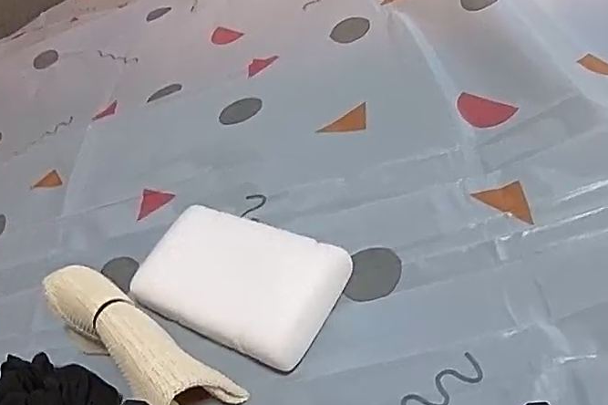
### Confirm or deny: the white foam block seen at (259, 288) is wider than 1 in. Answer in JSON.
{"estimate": true}

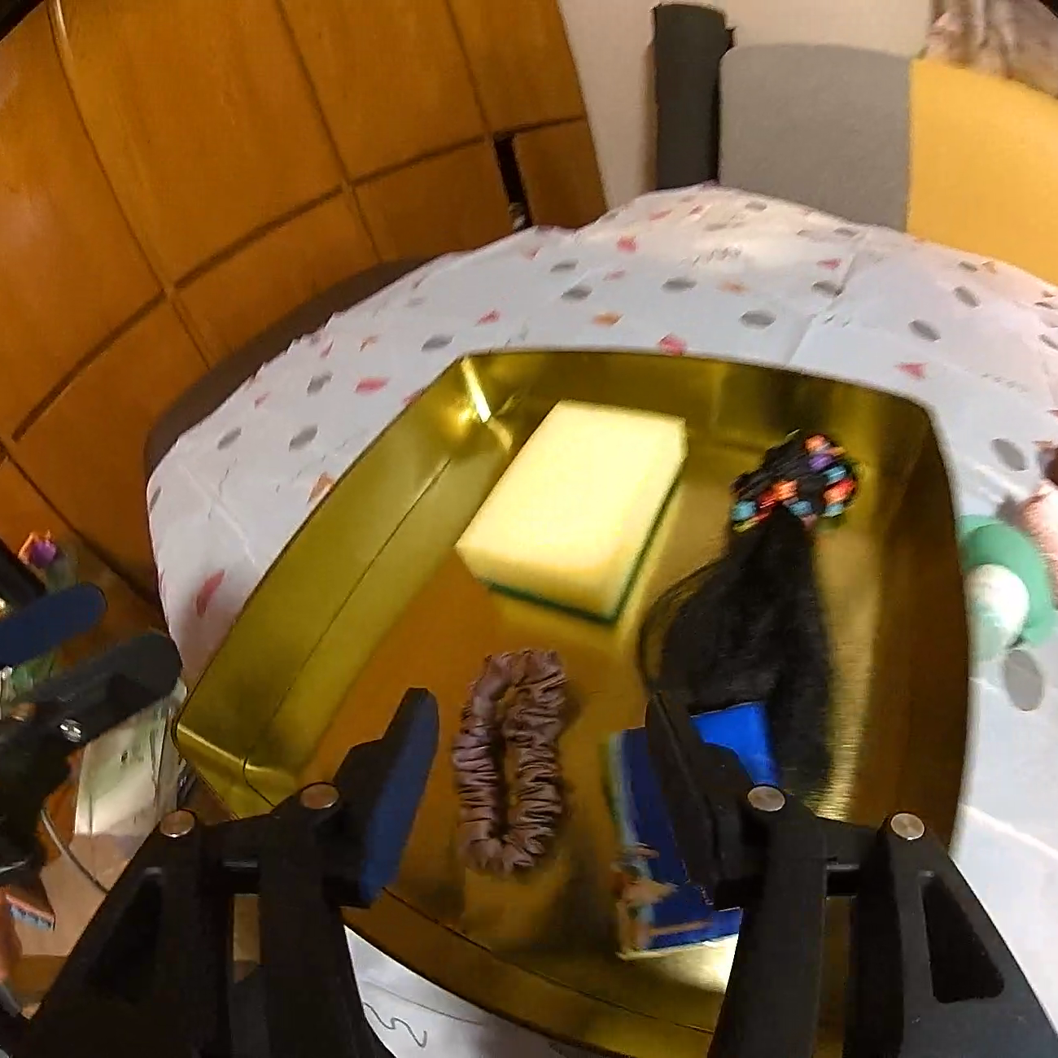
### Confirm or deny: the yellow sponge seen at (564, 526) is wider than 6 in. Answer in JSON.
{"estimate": false}

